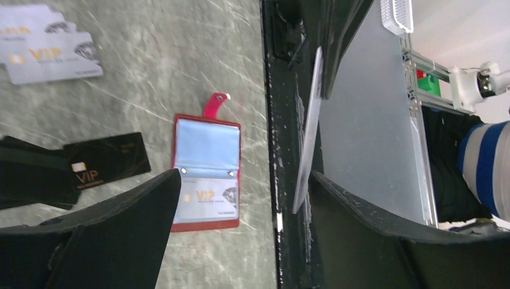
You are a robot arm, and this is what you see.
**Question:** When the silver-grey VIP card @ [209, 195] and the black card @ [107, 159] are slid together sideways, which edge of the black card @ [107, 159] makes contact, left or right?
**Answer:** right

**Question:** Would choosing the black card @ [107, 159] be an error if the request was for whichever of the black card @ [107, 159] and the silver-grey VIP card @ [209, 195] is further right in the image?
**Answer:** yes

